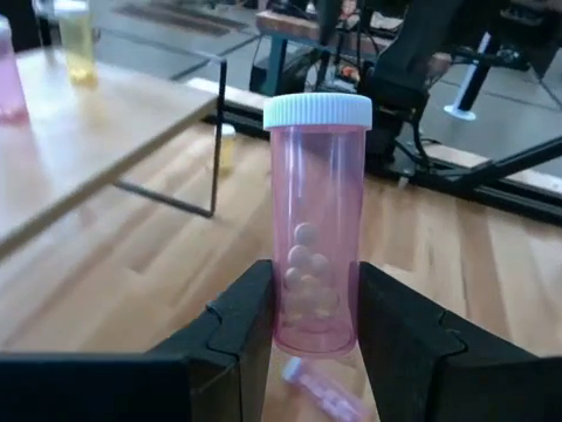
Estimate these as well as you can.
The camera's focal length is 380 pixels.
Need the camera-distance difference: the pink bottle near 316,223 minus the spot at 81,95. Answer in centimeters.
-22.5 cm
